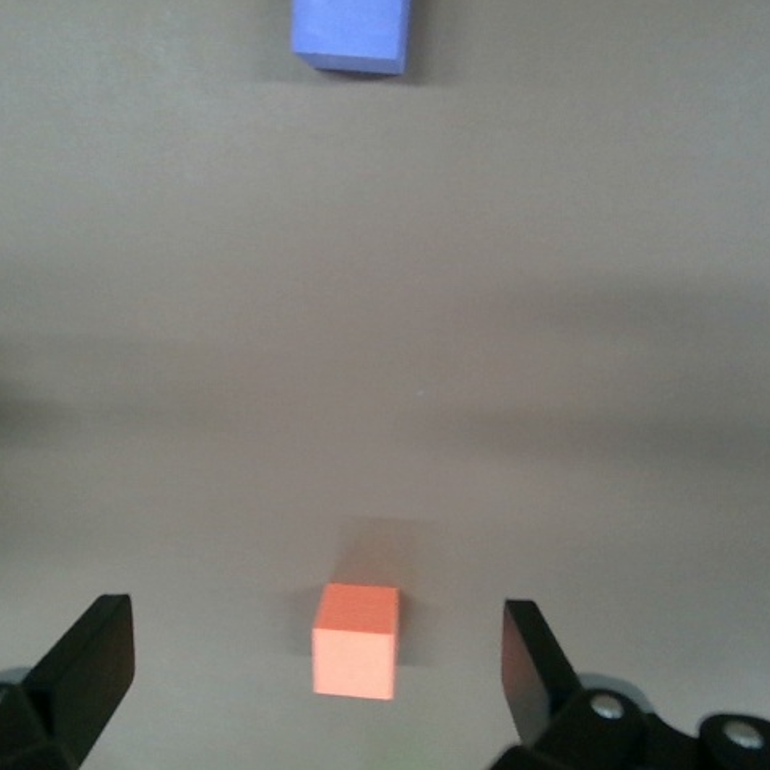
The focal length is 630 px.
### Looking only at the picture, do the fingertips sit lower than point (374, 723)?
No.

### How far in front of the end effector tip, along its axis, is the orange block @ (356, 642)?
29.7 cm more.

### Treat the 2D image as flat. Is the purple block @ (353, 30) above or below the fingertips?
The purple block @ (353, 30) appears above the fingertips in the 2D image.

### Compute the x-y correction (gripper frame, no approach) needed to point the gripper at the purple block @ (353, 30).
It's 0.6 cm to the right and 22.9 cm up.

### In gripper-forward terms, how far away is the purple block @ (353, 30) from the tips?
About 20.3 cm.

